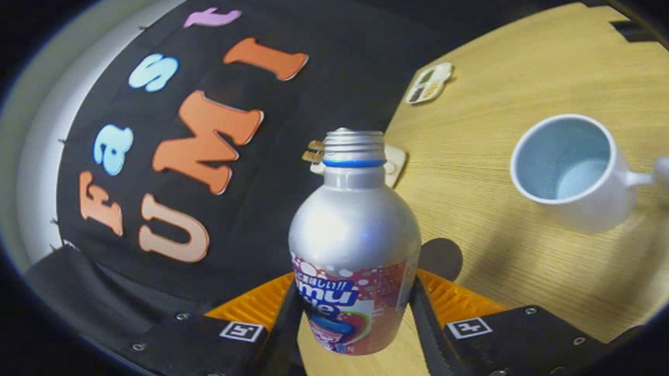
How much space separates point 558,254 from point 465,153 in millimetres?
213

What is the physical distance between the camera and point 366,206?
95mm

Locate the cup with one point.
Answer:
(577, 172)

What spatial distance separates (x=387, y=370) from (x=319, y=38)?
963 millimetres

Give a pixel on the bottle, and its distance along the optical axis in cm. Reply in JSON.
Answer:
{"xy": [354, 237], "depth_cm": 9.0}

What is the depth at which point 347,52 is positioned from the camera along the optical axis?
0.716 m

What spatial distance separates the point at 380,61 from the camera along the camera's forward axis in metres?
0.739

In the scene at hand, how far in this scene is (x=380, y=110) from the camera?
2.550 feet

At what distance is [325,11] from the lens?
66.6 cm

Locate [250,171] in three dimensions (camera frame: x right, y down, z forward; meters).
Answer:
(-0.259, -0.058, 0.755)

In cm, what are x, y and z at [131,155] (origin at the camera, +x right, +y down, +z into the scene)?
(-70.3, -12.7, 66.3)

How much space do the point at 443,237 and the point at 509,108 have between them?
0.219 metres

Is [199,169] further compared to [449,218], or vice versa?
[199,169]

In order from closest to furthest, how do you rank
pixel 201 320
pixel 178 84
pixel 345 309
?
pixel 201 320 < pixel 345 309 < pixel 178 84

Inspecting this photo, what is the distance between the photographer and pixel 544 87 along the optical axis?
0.205 metres

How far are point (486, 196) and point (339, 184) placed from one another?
0.236m

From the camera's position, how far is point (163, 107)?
0.659 m

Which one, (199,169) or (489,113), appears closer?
(489,113)

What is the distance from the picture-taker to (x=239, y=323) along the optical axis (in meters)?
0.074
